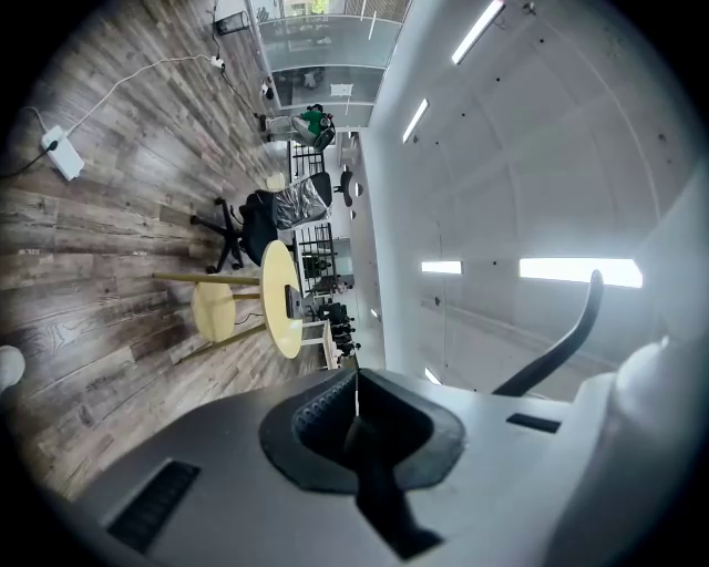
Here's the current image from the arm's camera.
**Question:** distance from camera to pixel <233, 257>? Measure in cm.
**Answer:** roughly 148.0 cm

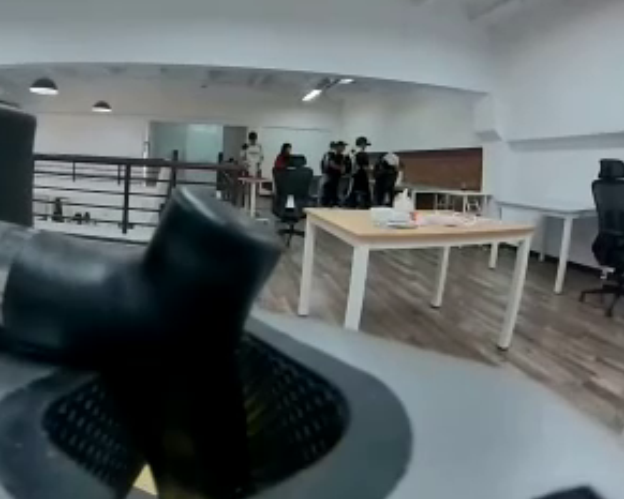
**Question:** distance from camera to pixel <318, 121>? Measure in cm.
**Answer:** roughly 499.8 cm

